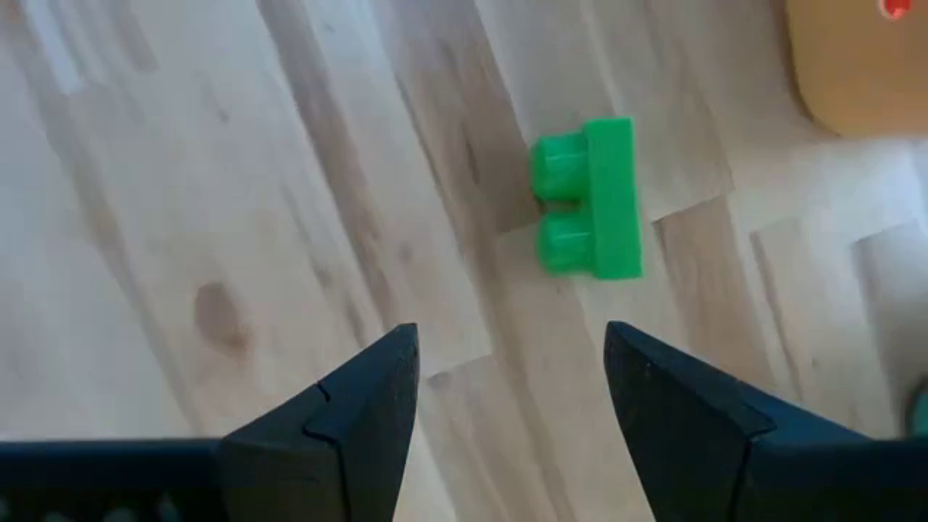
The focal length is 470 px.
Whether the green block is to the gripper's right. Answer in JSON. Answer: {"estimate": true}
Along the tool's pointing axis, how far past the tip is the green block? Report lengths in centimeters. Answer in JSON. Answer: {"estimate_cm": 9}
